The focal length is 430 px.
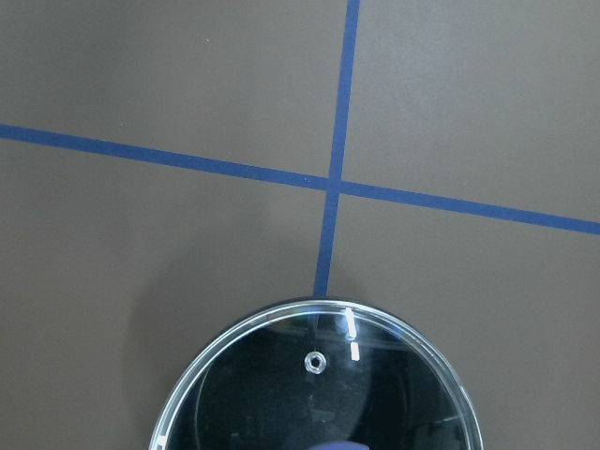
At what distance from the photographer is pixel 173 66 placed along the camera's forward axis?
1.078ft

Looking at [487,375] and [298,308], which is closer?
[298,308]

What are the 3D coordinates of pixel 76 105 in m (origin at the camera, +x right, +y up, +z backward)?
(-0.163, 0.089, -0.317)

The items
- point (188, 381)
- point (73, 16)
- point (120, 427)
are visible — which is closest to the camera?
point (188, 381)

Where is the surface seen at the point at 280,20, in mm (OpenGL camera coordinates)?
(-15, 163, -342)

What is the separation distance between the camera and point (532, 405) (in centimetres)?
33.0

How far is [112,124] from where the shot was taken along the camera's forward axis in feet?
1.045

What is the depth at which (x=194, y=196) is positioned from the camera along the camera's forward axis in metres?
0.320

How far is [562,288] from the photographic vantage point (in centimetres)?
34.4

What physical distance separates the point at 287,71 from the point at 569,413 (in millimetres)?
342

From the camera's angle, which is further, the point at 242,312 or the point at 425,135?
the point at 425,135

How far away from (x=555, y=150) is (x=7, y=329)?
1.424ft

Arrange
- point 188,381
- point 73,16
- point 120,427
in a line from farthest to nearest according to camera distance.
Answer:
point 73,16, point 120,427, point 188,381

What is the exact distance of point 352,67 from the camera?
34.5 centimetres

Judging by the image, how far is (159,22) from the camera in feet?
1.087

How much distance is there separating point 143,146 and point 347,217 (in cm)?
15.9

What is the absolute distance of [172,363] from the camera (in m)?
0.305

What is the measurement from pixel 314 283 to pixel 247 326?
10.3 cm

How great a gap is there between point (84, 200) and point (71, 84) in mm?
87

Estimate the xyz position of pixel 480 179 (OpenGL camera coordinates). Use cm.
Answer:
(14.4, 3.8, -34.6)

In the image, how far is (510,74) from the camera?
14.16 inches

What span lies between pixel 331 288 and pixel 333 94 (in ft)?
0.493

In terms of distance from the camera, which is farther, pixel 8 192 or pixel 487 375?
pixel 487 375
